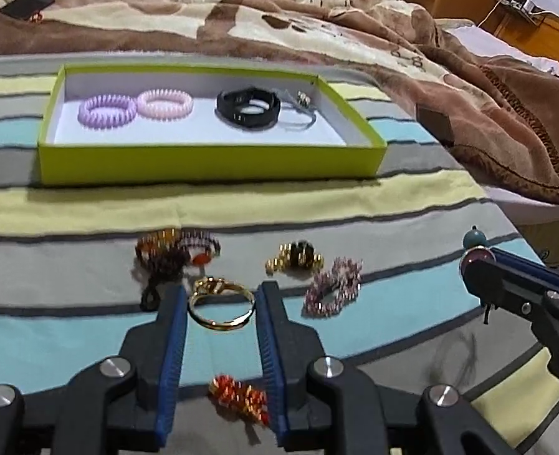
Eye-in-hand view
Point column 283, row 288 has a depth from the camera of 226 millimeters.
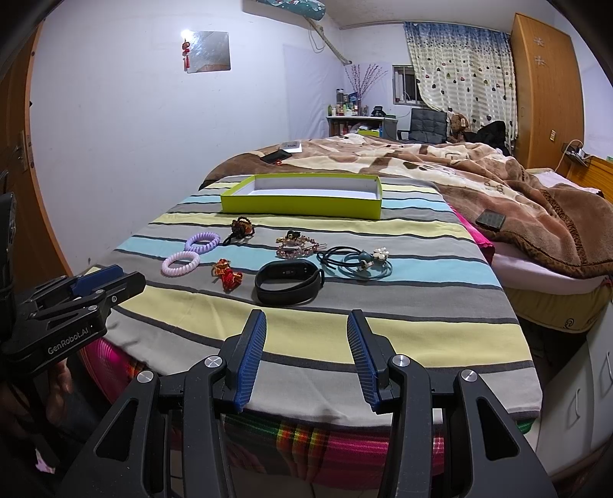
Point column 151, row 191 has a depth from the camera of 1337 millimeters.
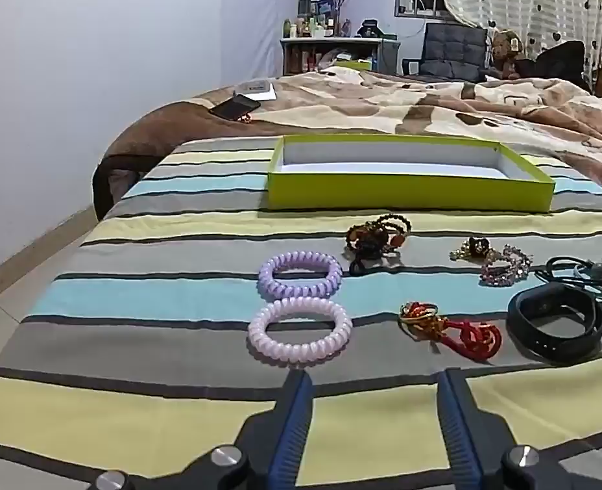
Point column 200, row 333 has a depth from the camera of 217 millimeters.
